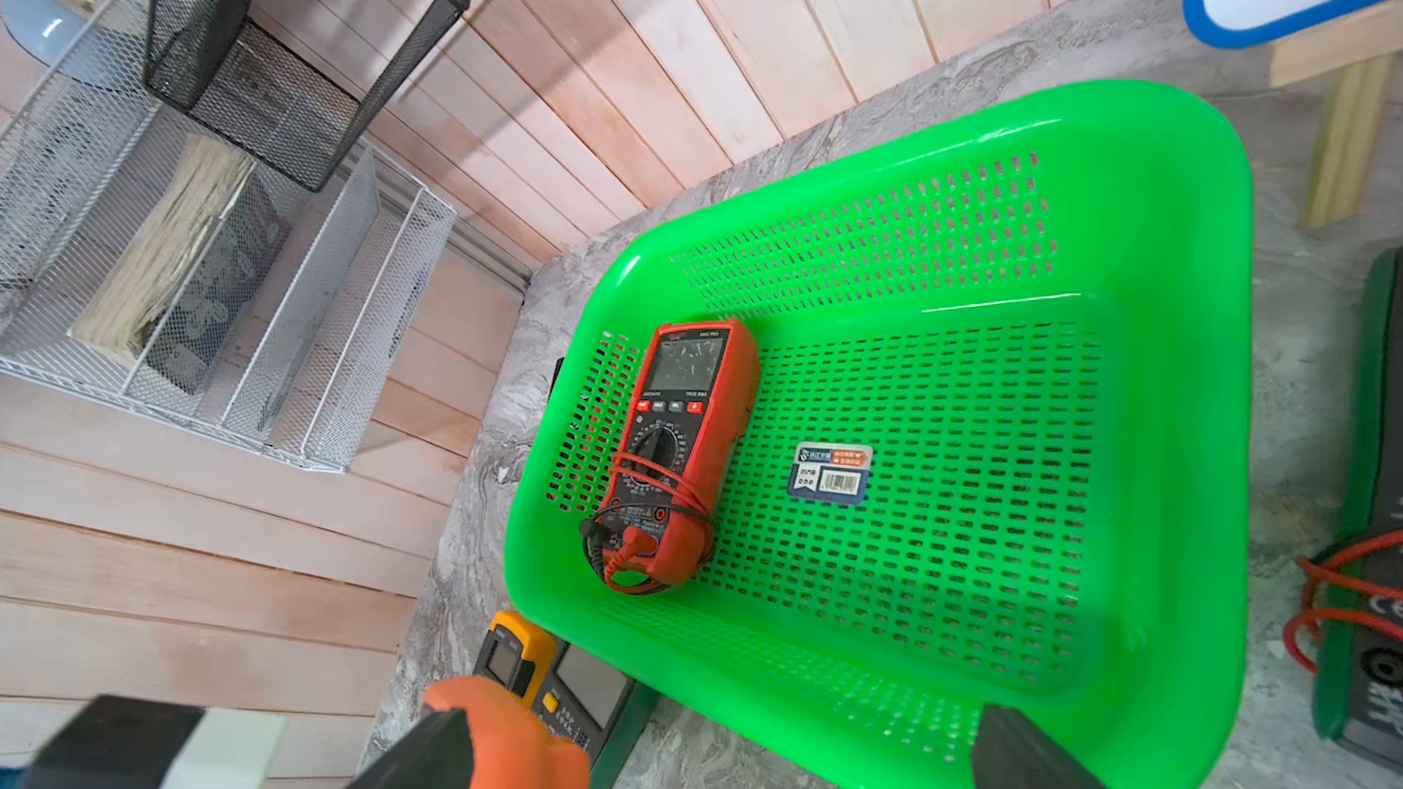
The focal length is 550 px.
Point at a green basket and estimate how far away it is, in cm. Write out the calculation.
Pixel: (983, 287)
Edges: (531, 456), (1246, 469)
Size in the image = sqrt((1246 - 531)**2 + (469 - 456)**2) = 715 px
Physical size ~ 37.2 cm
Depth = focal length * physical size / size in the image = 550 * 37.2 / 715 = 28.6 cm
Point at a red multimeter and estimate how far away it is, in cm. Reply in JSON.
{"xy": [647, 531], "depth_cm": 34.6}
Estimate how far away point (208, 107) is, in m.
0.488
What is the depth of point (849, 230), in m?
0.320
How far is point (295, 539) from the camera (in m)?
0.632
